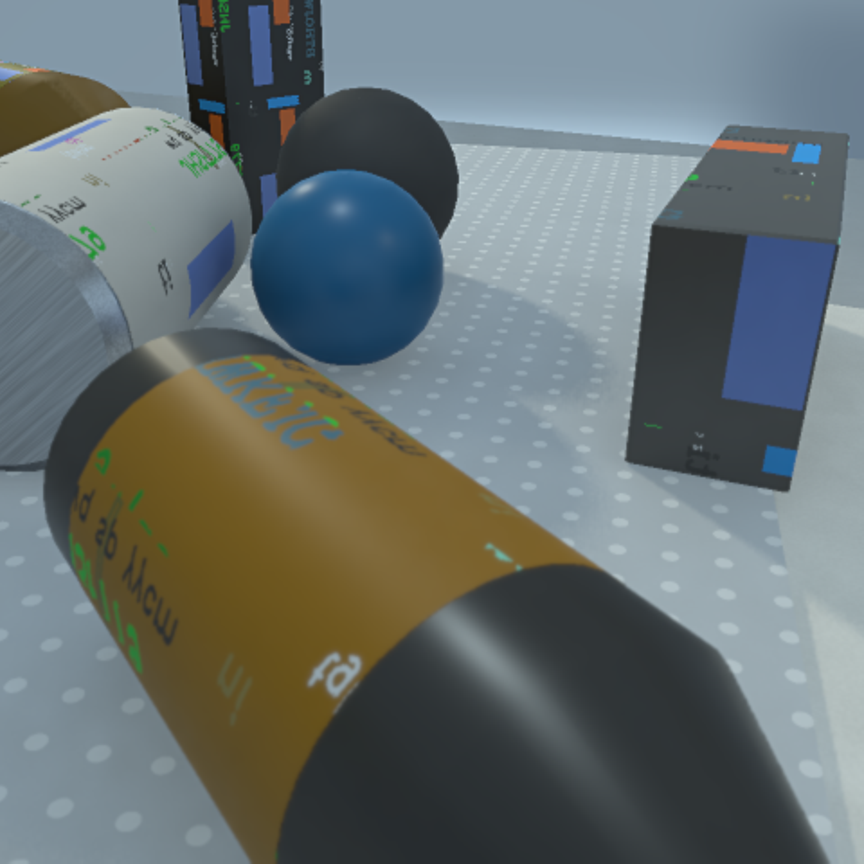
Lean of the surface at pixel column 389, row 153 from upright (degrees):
28 degrees
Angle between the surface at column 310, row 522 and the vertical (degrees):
71 degrees
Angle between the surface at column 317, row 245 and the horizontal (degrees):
62 degrees
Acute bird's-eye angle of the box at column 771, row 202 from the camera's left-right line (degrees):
68 degrees
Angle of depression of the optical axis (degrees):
27 degrees
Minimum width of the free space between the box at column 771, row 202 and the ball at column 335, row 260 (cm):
6.3 cm
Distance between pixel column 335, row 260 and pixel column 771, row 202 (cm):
10.9 cm
